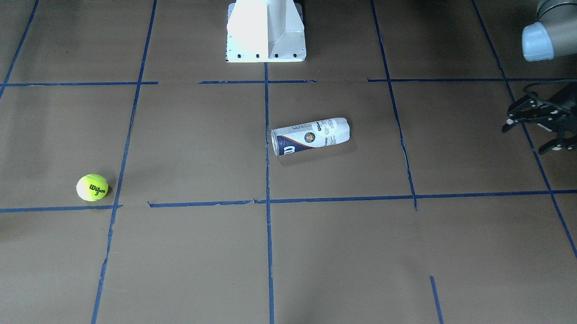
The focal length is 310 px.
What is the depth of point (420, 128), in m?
0.955
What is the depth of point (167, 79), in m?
0.980
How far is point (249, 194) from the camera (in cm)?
84.2
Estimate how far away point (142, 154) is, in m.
0.875
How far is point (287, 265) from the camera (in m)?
0.771
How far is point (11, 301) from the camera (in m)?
0.709
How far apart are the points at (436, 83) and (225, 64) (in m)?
0.695
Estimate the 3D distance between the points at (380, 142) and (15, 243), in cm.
98.7
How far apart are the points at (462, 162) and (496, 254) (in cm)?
26.5
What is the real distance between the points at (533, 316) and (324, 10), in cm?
110.7
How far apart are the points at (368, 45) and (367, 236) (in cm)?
66.0
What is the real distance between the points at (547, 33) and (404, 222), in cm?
50.4
